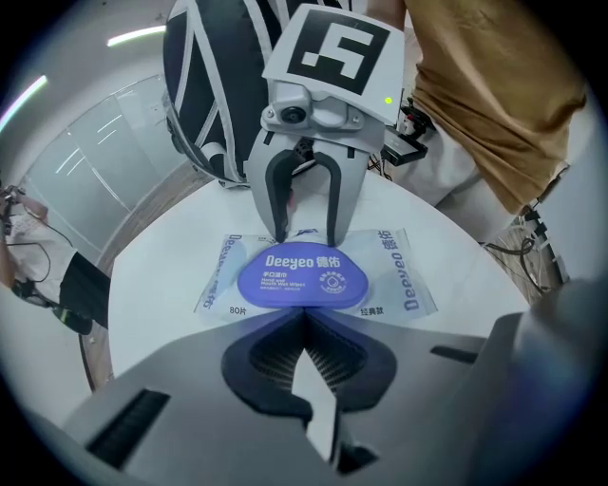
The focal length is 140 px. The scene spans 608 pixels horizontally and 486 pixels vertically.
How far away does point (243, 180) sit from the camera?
0.766 ft

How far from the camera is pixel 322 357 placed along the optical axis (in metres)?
0.082

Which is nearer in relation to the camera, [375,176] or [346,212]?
[346,212]

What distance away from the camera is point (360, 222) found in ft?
0.599

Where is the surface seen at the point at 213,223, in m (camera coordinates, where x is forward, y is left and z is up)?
(0.216, 0.150, 0.030)

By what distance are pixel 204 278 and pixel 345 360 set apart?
181mm

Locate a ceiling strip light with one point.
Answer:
(131, 36)

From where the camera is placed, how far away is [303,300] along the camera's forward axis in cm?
12.0

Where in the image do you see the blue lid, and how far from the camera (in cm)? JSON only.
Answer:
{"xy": [302, 278], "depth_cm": 13.1}

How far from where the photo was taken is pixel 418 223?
0.560ft

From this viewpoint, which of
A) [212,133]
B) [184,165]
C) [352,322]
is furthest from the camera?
[184,165]

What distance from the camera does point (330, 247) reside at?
0.150 meters

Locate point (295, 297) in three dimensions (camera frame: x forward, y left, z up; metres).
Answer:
(0.121, 0.006, -0.050)

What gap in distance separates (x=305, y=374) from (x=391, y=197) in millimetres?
257

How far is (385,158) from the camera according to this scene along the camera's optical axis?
251 millimetres

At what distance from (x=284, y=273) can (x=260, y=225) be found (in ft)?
0.316

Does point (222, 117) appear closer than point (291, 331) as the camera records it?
No

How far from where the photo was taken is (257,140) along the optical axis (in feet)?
0.382

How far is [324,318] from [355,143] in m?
0.136
